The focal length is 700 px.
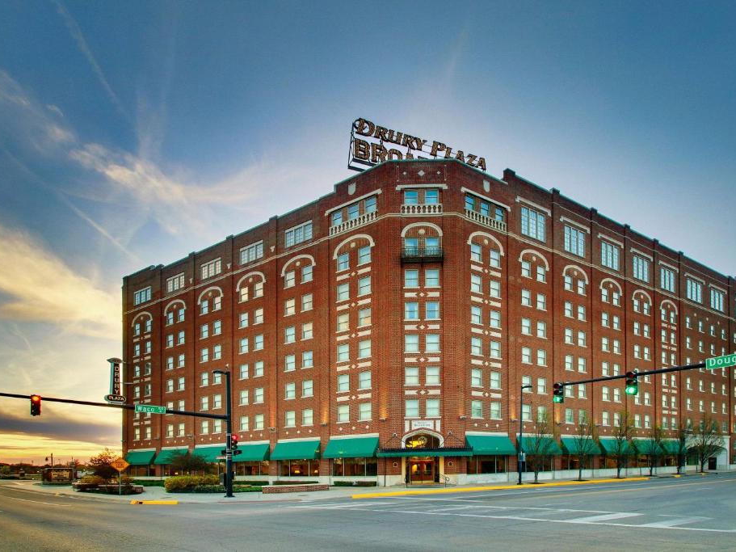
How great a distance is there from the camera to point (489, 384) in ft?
191

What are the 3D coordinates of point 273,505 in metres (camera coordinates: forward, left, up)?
(34.33, 4.65, -11.30)

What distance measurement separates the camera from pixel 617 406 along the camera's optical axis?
73715 mm

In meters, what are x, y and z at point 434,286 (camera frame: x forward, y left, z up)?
(57.23, -5.46, -0.86)

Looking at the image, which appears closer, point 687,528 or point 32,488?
point 687,528

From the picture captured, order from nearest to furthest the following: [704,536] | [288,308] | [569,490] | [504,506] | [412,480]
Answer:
[704,536]
[504,506]
[569,490]
[412,480]
[288,308]

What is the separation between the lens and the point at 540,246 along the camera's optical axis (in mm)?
66436

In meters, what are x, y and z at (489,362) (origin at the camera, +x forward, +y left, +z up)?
(58.88, -10.36, -7.34)

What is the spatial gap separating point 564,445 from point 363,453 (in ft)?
67.0

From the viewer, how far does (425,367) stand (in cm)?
5572

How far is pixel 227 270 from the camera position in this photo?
78.3m

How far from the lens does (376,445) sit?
181ft

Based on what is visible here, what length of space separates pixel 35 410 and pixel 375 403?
27.6 m

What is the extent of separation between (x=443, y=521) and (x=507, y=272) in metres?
40.8

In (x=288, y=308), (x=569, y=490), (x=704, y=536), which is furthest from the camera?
(x=288, y=308)

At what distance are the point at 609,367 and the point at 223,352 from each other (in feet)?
137

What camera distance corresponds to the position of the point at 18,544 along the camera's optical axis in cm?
1830

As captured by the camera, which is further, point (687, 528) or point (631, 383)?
point (631, 383)

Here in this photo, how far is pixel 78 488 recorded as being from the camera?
5468 cm

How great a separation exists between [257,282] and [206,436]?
18.5 m

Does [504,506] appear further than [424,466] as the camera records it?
No

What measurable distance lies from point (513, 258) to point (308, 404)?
909 inches

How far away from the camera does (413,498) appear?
127 feet
